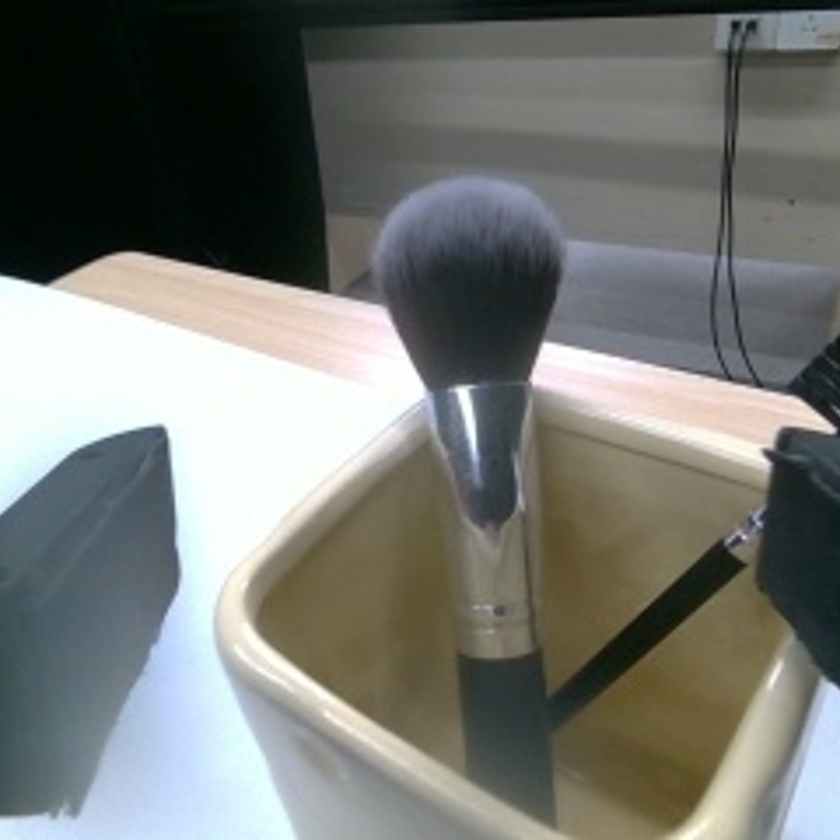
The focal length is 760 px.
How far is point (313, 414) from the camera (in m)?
0.351
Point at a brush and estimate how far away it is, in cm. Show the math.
Location: (467, 257)
Endpoints: (461, 697), (468, 179)
Span in the image = √((468 - 461)² + (697 - 179)²) = 518 px
Actual span ≈ 9.7 cm
Depth = focal length · actual span / span in the image = 760 · 9.7 / 518 = 14.2 cm
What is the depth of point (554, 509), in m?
0.164
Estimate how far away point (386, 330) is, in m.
0.451
